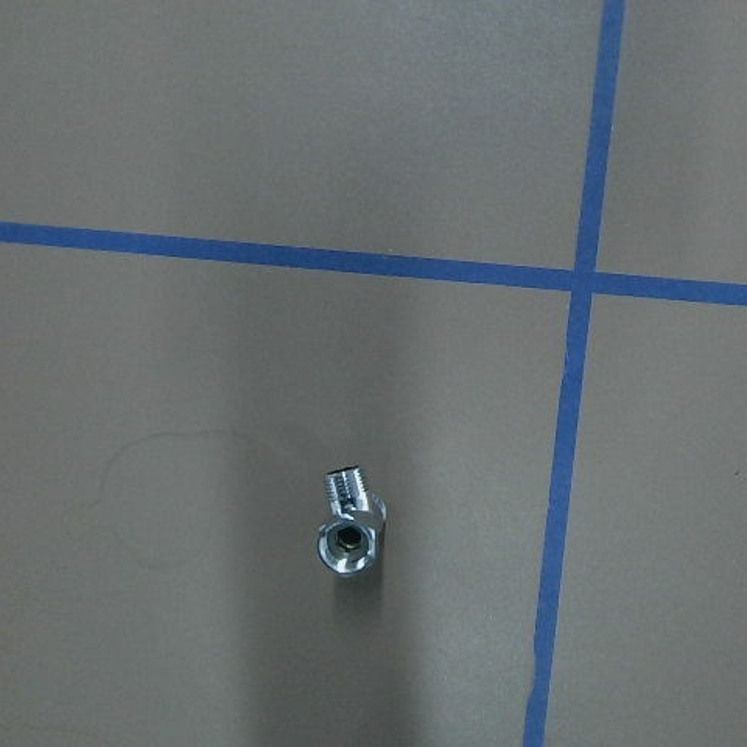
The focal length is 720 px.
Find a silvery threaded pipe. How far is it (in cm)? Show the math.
Pixel: (350, 537)
Edges: (346, 576), (359, 468)
Size in the image = sqrt((359 - 346)**2 + (576 - 468)**2) = 109 px
Real size ~ 4.7 cm
Depth = focal length * real size / size in the image = 720 * 4.7 / 109 = 31.0 cm
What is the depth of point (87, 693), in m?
0.37
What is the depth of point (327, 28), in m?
0.34
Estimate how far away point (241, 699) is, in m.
0.37
